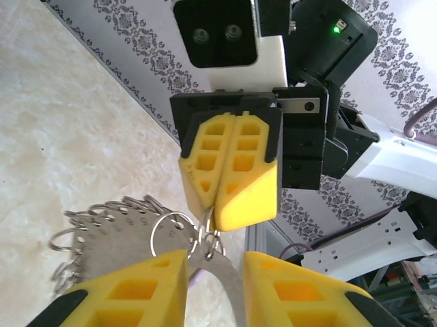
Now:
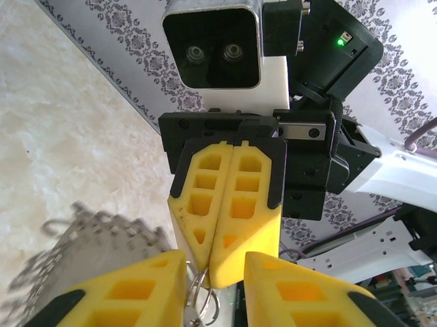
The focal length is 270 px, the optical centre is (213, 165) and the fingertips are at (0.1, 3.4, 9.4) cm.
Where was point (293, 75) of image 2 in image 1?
[293, 61]
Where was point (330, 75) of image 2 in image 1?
[328, 61]
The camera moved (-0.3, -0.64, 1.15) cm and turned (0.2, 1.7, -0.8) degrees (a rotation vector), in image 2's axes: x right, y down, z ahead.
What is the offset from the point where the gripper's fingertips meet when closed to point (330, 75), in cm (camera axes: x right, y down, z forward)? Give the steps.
Match in image 1: (328, 61)
Lens distortion: small
Without the rotation = (328, 61) rotated by (-0.2, -1.7, 0.8) degrees = (320, 65)
Disparity in x = 320 - 330 = -10 px
Pixels from centre = 320 - 213 = 107 px
Depth = (focal length × move right - pixels from centre × move ahead) / disparity = (270 × (-0.3) - 107 × 1.15) / (-10) = (-81 - 123.05) / (-10) = -204.05 / (-10) = 20.4 cm
Right of the camera = (x - centre x) × depth / focal length = (330 - 213) × 20.4 / 270 = 8.8 cm
Down from the camera = (y - centre y) × depth / focal length = (75 - 165) × 20.4 / 270 = -6.8 cm
Offset = (right, down, depth) - fingertips = (8.8, -6.8, 20.4) - (0.1, 3.4, 9.4) = (8.7, -10.2, 11.0) cm
Would closing now pinch that exact spot? no
